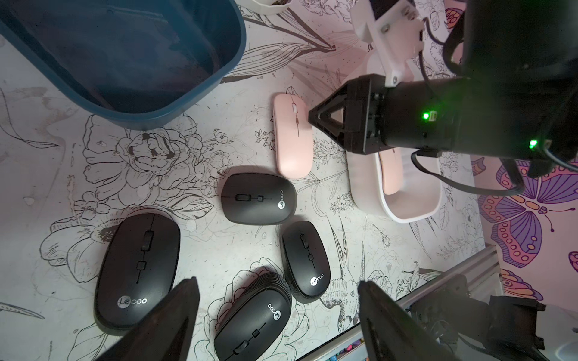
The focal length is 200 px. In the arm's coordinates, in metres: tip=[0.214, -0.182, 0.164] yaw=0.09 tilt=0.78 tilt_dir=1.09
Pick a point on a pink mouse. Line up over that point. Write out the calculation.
Pink mouse: at (293, 132)
Spot straight below the gripper: (215, 245)
Gap right in the picture ≈ 0.094 m
Gap up in the picture ≈ 0.136 m
Picture right, in the arm's axes = (cos(yaw), sin(yaw)) = (cos(0.09), sin(0.09)) = (0.996, 0.090)
Picture up, in the arm's axes = (-sin(yaw), cos(yaw)) = (-0.090, 0.996)
Move = gap right * picture right + gap up * picture up = 0.094 * (0.996, 0.090) + 0.136 * (-0.090, 0.996) = (0.081, 0.144) m
Target = tip + move = (0.214, -0.182) + (0.081, 0.144) = (0.295, -0.038) m
Distance to move = sqrt(0.081^2 + 0.144^2) = 0.165 m
Lined up already (within 0.02 m)? 0.165 >= 0.02, so no
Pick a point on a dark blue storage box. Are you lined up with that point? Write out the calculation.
Dark blue storage box: at (135, 58)
Spot straight below the gripper: (215, 245)
Gap right in the picture ≈ -0.092 m
Gap up in the picture ≈ 0.186 m
Picture right, in the arm's axes = (cos(yaw), sin(yaw)) = (cos(0.09), sin(0.09)) = (0.996, 0.090)
Picture up, in the arm's axes = (-sin(yaw), cos(yaw)) = (-0.090, 0.996)
Move = gap right * picture right + gap up * picture up = -0.092 * (0.996, 0.090) + 0.186 * (-0.090, 0.996) = (-0.108, 0.177) m
Target = tip + move = (0.214, -0.182) + (-0.108, 0.177) = (0.106, -0.005) m
Distance to move = sqrt((-0.108)^2 + 0.177^2) = 0.207 m
Lined up (within 0.02 m)? 0.207 >= 0.02, so no
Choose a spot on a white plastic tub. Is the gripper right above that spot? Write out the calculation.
White plastic tub: at (414, 203)
Spot straight below the gripper: (215, 245)
Gap right in the picture ≈ 0.323 m
Gap up in the picture ≈ 0.048 m
Picture right, in the arm's axes = (cos(yaw), sin(yaw)) = (cos(0.09), sin(0.09)) = (0.996, 0.090)
Picture up, in the arm's axes = (-sin(yaw), cos(yaw)) = (-0.090, 0.996)
Move = gap right * picture right + gap up * picture up = 0.323 * (0.996, 0.090) + 0.048 * (-0.090, 0.996) = (0.317, 0.077) m
Target = tip + move = (0.214, -0.182) + (0.317, 0.077) = (0.531, -0.105) m
Distance to move = sqrt(0.317^2 + 0.077^2) = 0.326 m
Lined up (within 0.02 m)? 0.326 >= 0.02, so no
